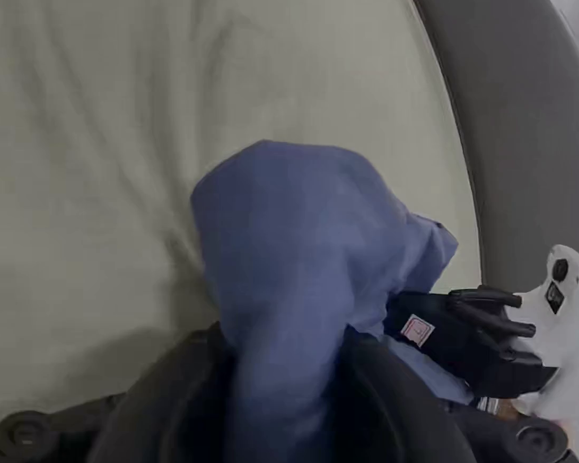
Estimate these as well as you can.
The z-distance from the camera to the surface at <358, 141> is 25 cm.
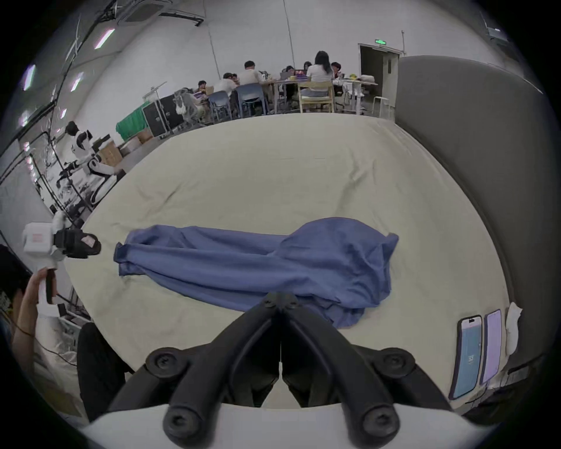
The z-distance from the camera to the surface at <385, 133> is 68 cm.
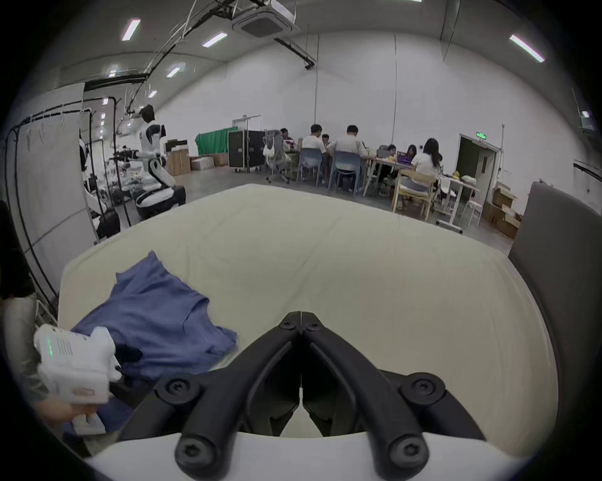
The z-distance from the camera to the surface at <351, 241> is 63 cm.
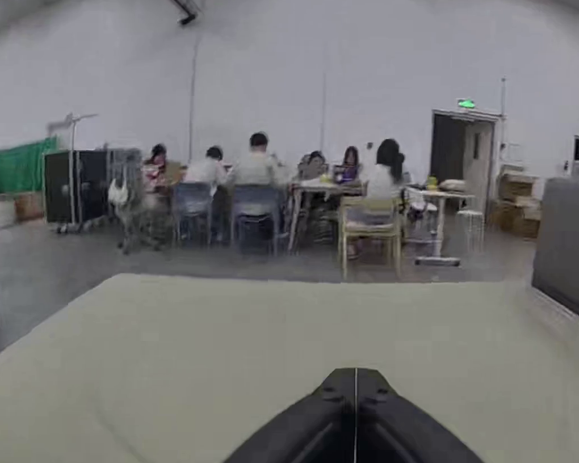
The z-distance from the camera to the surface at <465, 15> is 492 cm.
